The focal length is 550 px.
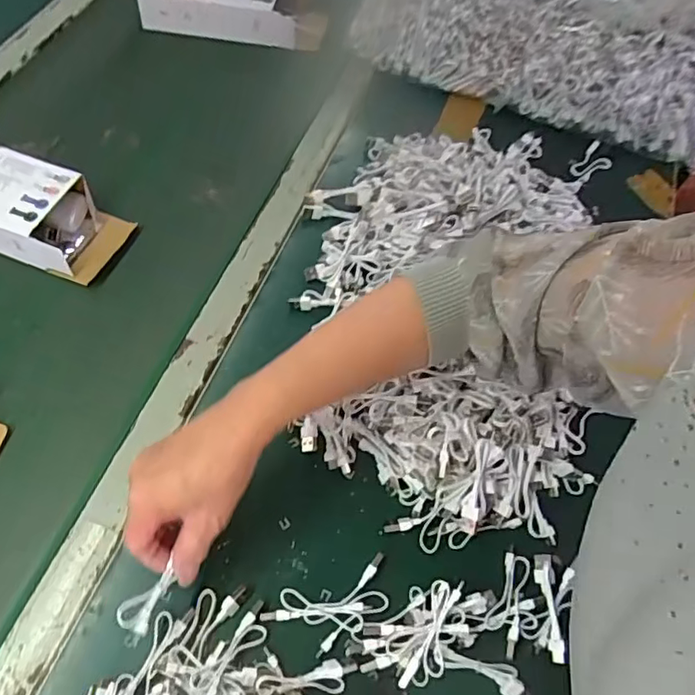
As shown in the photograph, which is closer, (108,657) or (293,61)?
(108,657)

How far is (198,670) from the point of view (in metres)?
0.364

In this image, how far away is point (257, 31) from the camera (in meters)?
0.748

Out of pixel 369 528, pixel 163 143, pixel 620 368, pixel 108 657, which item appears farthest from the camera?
pixel 163 143

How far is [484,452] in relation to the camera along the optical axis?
0.451 meters

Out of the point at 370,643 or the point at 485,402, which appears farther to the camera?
the point at 485,402

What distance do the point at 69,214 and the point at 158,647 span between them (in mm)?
433

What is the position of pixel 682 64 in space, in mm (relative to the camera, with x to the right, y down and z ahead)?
(371, -317, 693)

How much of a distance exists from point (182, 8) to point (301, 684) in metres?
0.805

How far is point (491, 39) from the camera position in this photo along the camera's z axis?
69.5 cm

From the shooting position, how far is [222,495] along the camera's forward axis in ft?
1.113

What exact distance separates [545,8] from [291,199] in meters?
0.386

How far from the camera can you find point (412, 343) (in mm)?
382

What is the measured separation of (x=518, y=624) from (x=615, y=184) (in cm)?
53.1

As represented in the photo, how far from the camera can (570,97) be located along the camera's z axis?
702 millimetres

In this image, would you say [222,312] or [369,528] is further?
[222,312]

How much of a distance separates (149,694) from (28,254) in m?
0.417

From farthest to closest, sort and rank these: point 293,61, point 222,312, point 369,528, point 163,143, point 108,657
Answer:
point 163,143
point 293,61
point 222,312
point 369,528
point 108,657

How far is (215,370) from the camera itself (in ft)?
1.679

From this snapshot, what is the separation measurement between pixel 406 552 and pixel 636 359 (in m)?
0.239

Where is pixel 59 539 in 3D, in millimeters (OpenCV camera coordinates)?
(-241, 161, 429)

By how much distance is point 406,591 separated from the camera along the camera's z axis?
0.432 metres

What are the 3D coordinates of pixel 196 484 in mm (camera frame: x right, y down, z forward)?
(-95, 86, 333)
